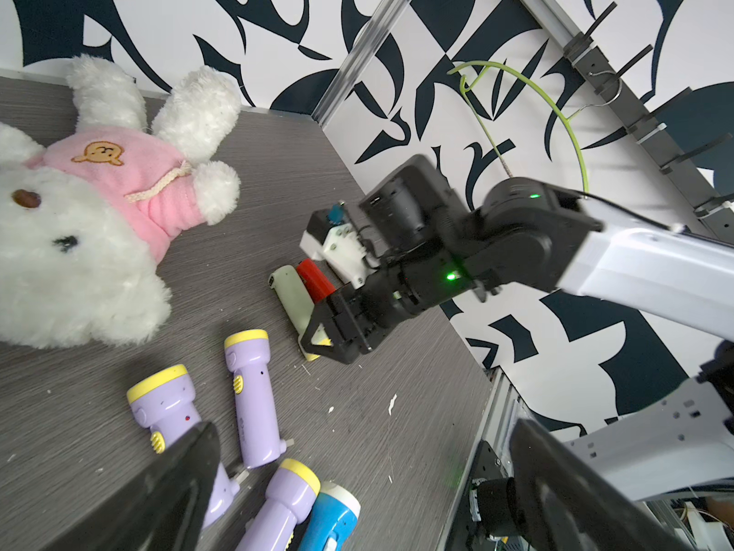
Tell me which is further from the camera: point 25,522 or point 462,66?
point 462,66

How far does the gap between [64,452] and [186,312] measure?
14.1 centimetres

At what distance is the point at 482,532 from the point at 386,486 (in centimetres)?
16.9

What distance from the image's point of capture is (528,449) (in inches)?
3.25

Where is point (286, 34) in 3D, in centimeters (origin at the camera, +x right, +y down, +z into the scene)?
(-14.9, -41.4, 54.8)

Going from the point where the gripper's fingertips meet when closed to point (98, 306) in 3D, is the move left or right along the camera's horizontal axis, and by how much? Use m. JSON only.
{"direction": "left", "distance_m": 0.196}

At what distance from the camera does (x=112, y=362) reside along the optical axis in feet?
0.904

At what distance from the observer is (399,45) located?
664mm

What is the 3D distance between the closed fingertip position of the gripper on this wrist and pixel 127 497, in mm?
58

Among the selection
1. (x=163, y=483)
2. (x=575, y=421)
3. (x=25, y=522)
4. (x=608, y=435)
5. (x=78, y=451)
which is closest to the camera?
(x=163, y=483)

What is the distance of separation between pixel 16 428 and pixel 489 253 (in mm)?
364

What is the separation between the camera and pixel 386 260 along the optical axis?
0.302m

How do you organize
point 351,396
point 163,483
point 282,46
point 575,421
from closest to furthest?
point 163,483, point 351,396, point 282,46, point 575,421

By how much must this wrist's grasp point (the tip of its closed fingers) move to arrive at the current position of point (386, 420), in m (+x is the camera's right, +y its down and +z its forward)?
(0.029, 0.149, 0.358)

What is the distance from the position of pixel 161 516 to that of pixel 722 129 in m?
0.744

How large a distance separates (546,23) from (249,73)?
532 millimetres

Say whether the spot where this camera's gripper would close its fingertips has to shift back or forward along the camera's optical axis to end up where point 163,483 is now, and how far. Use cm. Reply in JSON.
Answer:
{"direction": "back", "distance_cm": 3.2}

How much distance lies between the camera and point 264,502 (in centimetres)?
30.3

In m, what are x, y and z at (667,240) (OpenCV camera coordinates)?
(0.204, -0.022, 0.214)

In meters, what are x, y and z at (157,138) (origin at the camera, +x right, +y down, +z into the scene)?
(-0.218, -0.133, 0.310)

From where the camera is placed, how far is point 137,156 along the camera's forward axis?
0.909 ft

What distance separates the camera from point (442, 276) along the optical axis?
0.863 feet

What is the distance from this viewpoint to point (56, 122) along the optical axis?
0.340 m

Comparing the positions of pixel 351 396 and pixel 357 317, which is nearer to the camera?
pixel 357 317

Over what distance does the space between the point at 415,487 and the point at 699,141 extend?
0.647 m

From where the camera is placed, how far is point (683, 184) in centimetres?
48.5
